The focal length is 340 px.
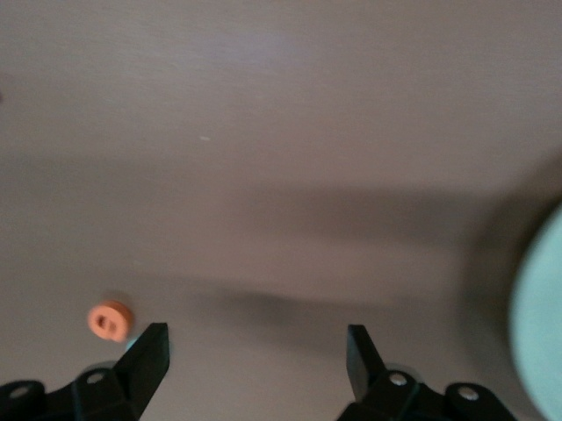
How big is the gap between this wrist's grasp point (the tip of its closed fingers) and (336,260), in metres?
0.069

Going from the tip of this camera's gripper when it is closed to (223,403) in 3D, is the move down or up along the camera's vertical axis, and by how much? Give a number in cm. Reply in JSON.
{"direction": "down", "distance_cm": 7.6}

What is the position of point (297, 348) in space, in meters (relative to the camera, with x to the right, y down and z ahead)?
(0.009, 0.091, 0.224)

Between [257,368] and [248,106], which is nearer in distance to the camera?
[248,106]

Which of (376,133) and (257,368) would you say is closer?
(376,133)

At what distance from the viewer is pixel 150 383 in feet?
0.428

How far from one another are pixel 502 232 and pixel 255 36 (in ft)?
0.582

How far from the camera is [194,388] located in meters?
0.239

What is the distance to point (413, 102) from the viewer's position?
18.3 centimetres

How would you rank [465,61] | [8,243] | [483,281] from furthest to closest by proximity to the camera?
1. [8,243]
2. [483,281]
3. [465,61]

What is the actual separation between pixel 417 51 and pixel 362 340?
0.148 m

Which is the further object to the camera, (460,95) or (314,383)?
(314,383)

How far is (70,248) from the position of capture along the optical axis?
8.79 inches

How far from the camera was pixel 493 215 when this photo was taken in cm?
19.1

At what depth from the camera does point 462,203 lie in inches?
7.56

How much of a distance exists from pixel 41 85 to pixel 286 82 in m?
0.146

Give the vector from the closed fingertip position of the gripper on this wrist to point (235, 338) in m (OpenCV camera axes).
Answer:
(-0.021, 0.025, 0.063)

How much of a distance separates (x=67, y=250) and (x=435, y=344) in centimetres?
24.7

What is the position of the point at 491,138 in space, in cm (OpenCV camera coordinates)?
(11.3, -4.0, 18.3)

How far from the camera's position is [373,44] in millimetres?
179

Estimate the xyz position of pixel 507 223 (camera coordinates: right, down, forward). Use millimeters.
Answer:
(128, 6, 191)

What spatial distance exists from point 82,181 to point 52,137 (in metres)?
0.032

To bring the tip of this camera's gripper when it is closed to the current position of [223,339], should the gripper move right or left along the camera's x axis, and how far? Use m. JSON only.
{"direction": "left", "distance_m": 0.029}

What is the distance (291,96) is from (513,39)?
0.116 metres

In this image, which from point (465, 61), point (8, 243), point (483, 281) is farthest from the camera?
point (8, 243)

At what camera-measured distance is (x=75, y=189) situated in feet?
0.700

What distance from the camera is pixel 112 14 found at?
188 mm
